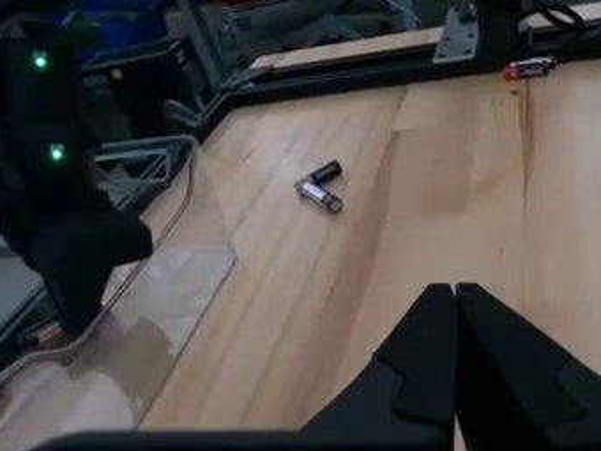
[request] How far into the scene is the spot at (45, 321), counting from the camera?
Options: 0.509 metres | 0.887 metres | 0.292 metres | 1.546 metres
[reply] 0.509 metres
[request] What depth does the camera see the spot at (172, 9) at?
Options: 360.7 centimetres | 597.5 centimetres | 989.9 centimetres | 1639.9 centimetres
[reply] 360.7 centimetres
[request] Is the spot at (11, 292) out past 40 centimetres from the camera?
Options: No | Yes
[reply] Yes
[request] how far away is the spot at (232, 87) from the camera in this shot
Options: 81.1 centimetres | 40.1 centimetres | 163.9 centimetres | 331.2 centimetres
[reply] 81.1 centimetres
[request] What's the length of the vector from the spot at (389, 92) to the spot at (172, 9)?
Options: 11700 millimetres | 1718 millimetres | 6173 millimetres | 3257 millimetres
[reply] 3257 millimetres
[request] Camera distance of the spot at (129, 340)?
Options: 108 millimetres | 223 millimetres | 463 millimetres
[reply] 463 millimetres
